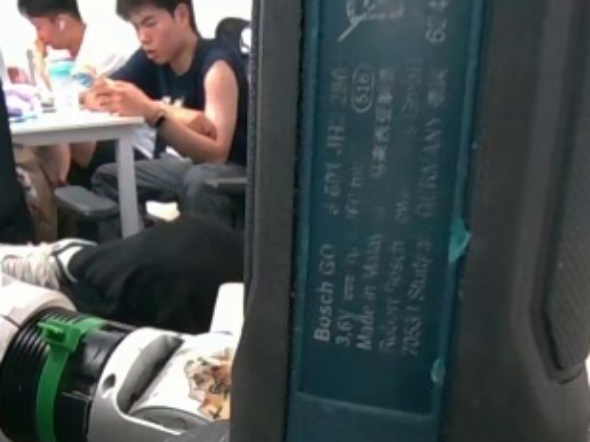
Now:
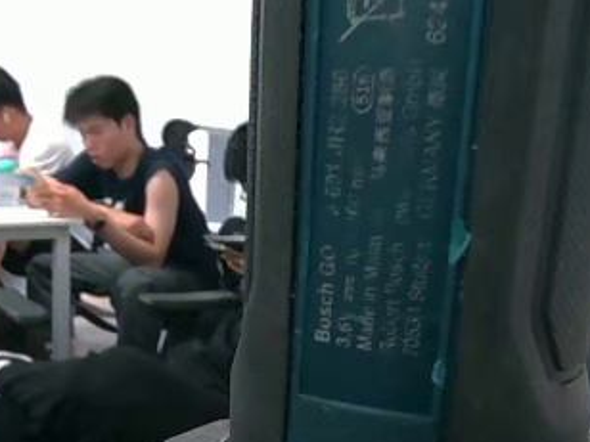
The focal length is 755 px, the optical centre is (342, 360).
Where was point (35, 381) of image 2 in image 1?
[106, 260]
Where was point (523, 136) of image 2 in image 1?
on the gripper
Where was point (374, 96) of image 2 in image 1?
moved
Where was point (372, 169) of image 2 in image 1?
moved
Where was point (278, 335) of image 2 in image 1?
on the gripper
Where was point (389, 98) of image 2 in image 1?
moved
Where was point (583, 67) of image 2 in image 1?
on the gripper
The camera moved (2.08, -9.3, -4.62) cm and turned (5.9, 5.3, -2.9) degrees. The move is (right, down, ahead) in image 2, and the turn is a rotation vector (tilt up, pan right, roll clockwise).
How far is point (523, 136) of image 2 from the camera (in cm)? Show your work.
Same point in image 1: it moves with the camera, so can't triangulate
Depth: about 6.0 cm
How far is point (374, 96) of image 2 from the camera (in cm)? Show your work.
Same point in image 1: it moved, so can't triangulate
Depth: about 6.0 cm
